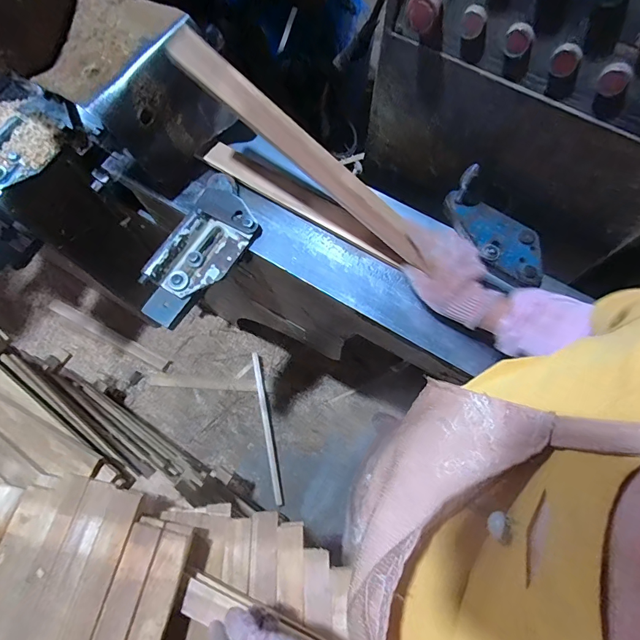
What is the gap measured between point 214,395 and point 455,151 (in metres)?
1.077

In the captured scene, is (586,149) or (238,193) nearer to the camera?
(586,149)

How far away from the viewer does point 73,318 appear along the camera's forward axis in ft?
4.600

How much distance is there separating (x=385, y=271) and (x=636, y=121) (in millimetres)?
351

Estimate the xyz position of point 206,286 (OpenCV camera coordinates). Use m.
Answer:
(-0.182, -0.054, 0.629)

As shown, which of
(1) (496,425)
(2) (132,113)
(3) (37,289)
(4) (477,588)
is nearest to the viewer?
(4) (477,588)

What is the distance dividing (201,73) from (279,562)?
2.313 feet

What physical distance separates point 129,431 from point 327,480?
0.619 metres

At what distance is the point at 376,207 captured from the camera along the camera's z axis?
56.4 centimetres

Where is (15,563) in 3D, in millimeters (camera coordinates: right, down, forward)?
(-405, 324, 522)

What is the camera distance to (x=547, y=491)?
0.208 metres

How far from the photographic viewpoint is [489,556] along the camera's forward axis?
219mm

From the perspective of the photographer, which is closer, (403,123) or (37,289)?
(403,123)

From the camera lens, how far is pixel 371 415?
132.4 centimetres

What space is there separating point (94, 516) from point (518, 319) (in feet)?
2.096

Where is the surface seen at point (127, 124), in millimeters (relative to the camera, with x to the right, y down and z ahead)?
(-275, -279, 561)

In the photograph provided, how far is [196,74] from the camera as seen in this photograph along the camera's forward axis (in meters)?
0.498

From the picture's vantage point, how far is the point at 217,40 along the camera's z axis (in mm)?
682

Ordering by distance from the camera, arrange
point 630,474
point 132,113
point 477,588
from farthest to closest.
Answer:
point 132,113, point 477,588, point 630,474

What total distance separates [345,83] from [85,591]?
3.771ft

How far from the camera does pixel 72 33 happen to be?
0.563 metres

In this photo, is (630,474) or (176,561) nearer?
(630,474)

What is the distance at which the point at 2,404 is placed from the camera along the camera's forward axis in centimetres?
73.2
